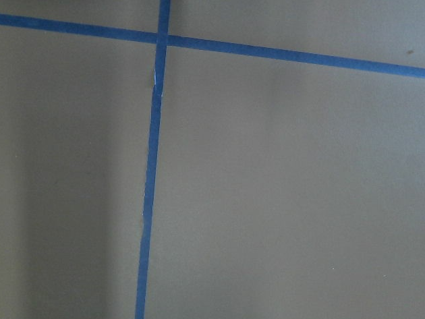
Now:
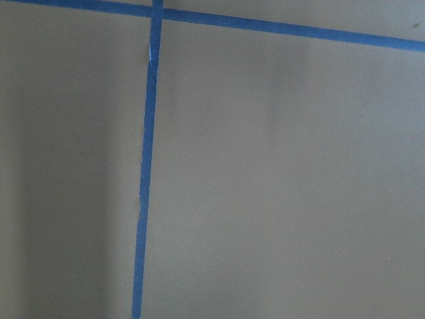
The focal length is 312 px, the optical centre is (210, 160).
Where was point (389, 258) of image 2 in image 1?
[385, 275]
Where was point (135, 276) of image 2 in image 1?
[138, 292]
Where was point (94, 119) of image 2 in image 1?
[100, 140]
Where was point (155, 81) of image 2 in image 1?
[160, 104]
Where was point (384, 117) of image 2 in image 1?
[379, 138]
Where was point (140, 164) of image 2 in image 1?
[144, 183]
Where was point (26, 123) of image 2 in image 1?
[34, 144]
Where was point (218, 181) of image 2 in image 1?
[219, 200]
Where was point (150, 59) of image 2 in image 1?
[155, 83]
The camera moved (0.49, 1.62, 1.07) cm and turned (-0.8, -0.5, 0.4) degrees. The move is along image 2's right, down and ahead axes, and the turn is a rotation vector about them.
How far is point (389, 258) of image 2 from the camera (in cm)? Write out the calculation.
Match in image 1: (385, 275)
Lens distortion: small
With the camera's turn undone = (385, 275) rotated by (0.8, 0.5, -0.4) degrees = (388, 269)
Shift in y = 269 − 258 = 11 px
Pixels from centre = 269 − 160 = 109 px
Depth = (focal length × move down − pixels from centre × move ahead) ÷ shift = (312 × 1.62 − 109 × 1.07) ÷ 11 = (505.44 − 116.63) ÷ 11 = 388.81 ÷ 11 = 35.3 cm
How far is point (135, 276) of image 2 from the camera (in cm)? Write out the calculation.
Match in image 1: (138, 292)
Lens distortion: small
With the camera's turn undone = (138, 292) rotated by (0.8, 0.5, -0.4) degrees = (142, 287)
Shift in y = 287 − 276 = 11 px
Pixels from centre = 287 − 160 = 127 px
Depth = (focal length × move down − pixels from centre × move ahead) ÷ shift = (312 × 1.62 − 127 × 1.07) ÷ 11 = (505.44 − 135.89) ÷ 11 = 369.55 ÷ 11 = 33.6 cm
